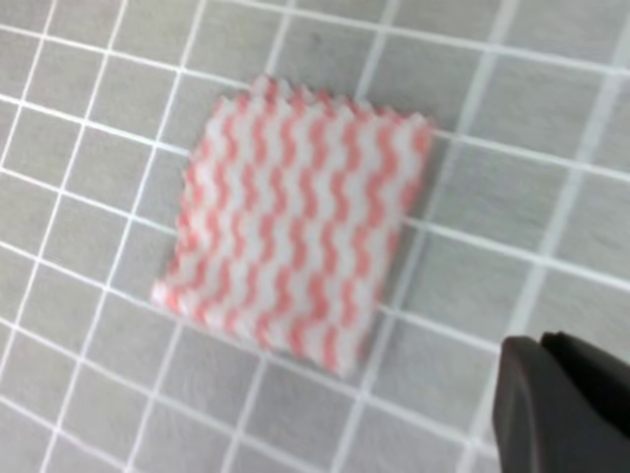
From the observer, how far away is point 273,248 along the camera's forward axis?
0.895ft

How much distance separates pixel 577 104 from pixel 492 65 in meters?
0.037

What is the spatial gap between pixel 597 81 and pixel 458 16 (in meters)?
0.063

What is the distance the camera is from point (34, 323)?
31.9 centimetres

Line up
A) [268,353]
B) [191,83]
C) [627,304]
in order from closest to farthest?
[627,304]
[268,353]
[191,83]

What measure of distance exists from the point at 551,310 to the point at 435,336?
0.045m

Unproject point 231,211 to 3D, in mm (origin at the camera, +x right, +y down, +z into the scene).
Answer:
(-34, -20, 282)

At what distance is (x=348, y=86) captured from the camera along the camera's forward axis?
27.0 cm

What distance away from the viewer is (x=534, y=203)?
0.237 m

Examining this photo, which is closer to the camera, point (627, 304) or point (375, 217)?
point (627, 304)

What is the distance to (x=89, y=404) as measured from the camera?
0.301 m

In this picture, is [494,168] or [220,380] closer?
[494,168]

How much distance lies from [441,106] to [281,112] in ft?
0.240

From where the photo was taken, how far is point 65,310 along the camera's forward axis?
1.027ft

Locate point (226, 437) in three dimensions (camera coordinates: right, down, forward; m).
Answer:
(-0.035, 0.083, 0.273)

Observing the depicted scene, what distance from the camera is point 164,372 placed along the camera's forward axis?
11.32 inches

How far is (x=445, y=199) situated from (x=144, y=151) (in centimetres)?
15.4

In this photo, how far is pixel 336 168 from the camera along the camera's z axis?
0.874 feet

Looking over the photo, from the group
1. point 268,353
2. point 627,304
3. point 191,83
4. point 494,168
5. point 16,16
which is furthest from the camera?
point 16,16

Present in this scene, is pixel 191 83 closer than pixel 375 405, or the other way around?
pixel 375 405

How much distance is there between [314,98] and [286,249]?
2.78 inches

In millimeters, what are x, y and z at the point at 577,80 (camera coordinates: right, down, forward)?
(107, -68, 237)

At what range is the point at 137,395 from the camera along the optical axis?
292 mm
